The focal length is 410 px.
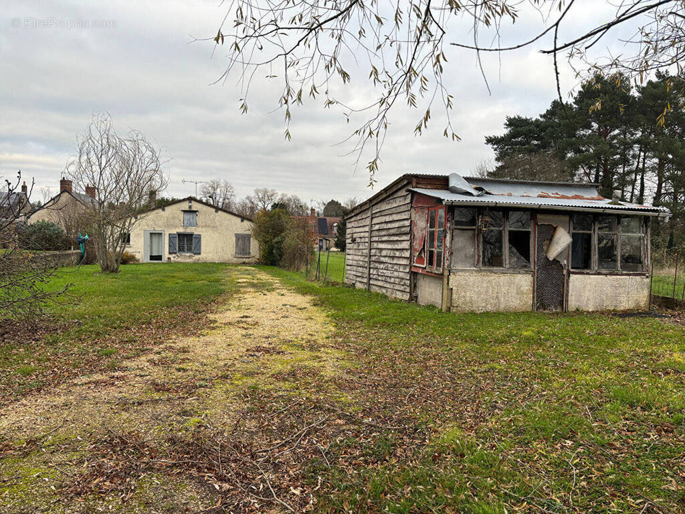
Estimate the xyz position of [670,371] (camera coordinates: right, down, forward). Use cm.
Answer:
(399, 139, 500)

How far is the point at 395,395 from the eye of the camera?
4.65 metres

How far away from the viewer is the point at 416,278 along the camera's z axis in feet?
37.5

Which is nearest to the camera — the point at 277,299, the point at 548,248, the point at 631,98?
the point at 548,248

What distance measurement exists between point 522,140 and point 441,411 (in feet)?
103

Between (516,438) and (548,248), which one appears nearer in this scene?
(516,438)

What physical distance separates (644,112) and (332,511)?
27.9 metres

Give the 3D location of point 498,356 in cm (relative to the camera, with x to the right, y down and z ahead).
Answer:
(231, 147, 609)

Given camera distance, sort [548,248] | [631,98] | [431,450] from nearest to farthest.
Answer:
[431,450], [548,248], [631,98]

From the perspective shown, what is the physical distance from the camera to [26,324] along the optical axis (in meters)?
7.55

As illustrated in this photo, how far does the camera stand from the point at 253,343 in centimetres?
706

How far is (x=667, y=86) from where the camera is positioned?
3.37 metres

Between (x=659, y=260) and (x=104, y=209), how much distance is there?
22.5m

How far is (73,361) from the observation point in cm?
577

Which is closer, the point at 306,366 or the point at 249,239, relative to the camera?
the point at 306,366

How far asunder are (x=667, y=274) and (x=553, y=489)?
55.6ft

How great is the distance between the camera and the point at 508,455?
322cm

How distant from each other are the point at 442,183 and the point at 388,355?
6379 mm

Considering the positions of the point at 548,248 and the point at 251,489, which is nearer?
the point at 251,489

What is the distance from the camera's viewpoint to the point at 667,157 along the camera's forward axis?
69.8 feet

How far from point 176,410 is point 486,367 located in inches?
153

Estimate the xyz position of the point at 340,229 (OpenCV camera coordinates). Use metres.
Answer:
(-0.19, -3.01, 45.62)

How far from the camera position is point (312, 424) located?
385 centimetres
